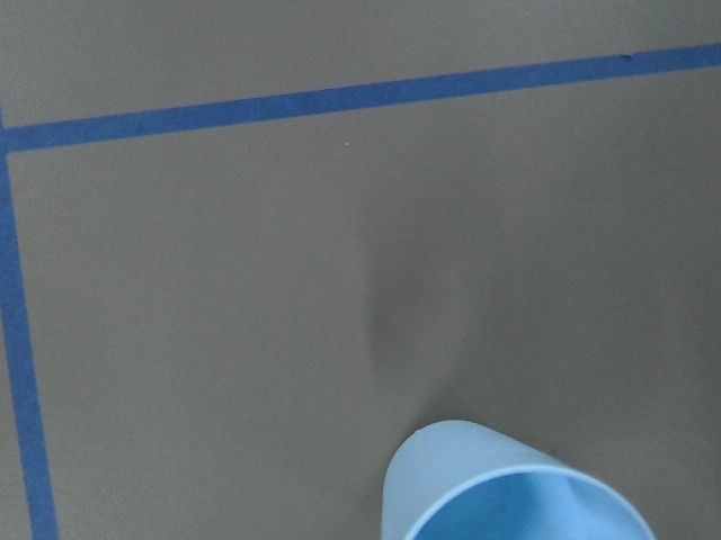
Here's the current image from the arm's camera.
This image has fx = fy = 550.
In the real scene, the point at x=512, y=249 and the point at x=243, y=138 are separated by 12.2 cm, point to point.
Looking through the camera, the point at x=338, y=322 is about 23.0 cm away.
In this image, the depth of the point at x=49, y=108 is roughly 22.2 cm.
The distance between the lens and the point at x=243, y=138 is 22.9 cm.
